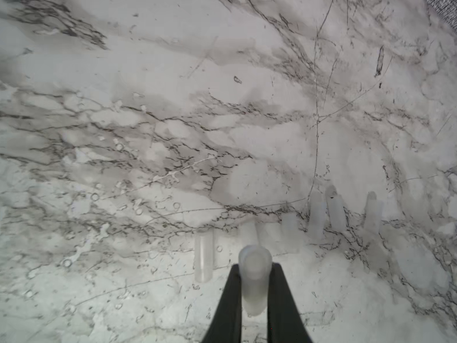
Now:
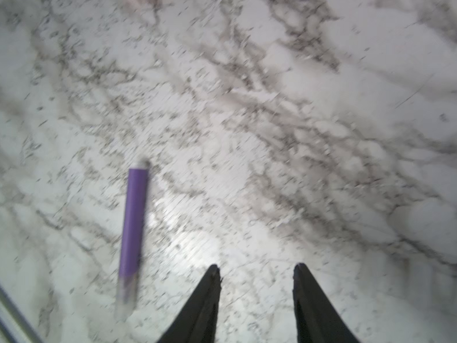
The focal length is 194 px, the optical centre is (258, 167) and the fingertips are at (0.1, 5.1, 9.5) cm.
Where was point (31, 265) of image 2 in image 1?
out of view
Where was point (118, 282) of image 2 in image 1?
out of view
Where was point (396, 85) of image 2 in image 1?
[182, 53]
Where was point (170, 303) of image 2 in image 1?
out of view
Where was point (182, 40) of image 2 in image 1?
out of view
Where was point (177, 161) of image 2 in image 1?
out of view
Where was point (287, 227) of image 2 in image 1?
[91, 255]
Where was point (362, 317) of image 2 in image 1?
[211, 301]
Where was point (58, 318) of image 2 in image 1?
out of view
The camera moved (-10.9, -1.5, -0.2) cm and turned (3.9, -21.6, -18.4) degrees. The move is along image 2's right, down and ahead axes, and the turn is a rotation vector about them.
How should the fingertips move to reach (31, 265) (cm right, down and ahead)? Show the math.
In image 1: out of view, so can't triangulate
Estimated depth ≈ 19.2 cm
Right of the camera ≈ -22.5 cm
Down from the camera ≈ 9.1 cm
Offset = (right, down, depth) - fingertips = (-22.5, 9.1, 19.2) - (0.1, 5.1, 9.5) = (-22.6, 4.0, 9.7) cm
Between the fingers? no
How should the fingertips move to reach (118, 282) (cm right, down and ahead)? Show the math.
In image 1: out of view, so can't triangulate
Estimated depth ≈ 17.7 cm
Right of the camera ≈ -12.8 cm
Down from the camera ≈ 9.9 cm
Offset = (right, down, depth) - fingertips = (-12.8, 9.9, 17.7) - (0.1, 5.1, 9.5) = (-12.9, 4.8, 8.2) cm
Between the fingers? no
